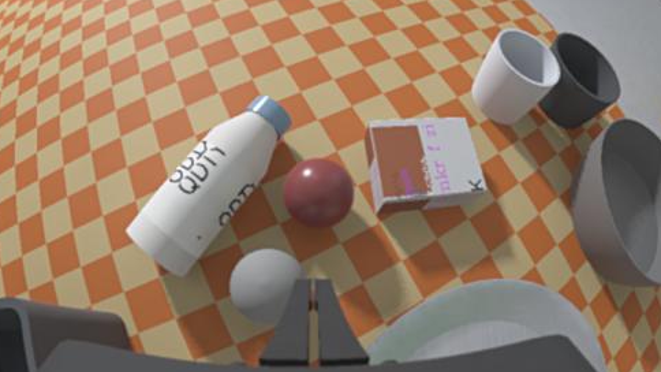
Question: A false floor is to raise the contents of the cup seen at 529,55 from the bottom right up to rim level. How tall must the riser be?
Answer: 5.5 centimetres.

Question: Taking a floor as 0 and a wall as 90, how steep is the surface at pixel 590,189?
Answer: 83 degrees.

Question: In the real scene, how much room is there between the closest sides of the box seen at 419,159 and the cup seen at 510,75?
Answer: 3.9 centimetres.

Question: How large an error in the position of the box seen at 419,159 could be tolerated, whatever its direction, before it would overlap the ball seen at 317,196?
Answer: 1.6 centimetres.

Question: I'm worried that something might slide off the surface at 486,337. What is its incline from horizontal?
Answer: 0 degrees.

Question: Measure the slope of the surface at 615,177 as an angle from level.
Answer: 0 degrees.

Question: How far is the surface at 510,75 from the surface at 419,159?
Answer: 9.4 centimetres.

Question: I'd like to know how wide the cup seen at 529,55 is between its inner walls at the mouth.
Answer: 5.3 centimetres.

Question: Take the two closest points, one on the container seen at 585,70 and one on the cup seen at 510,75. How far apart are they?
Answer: 1.0 centimetres.

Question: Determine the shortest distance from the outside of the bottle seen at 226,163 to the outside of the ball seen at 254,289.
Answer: 2.2 centimetres.

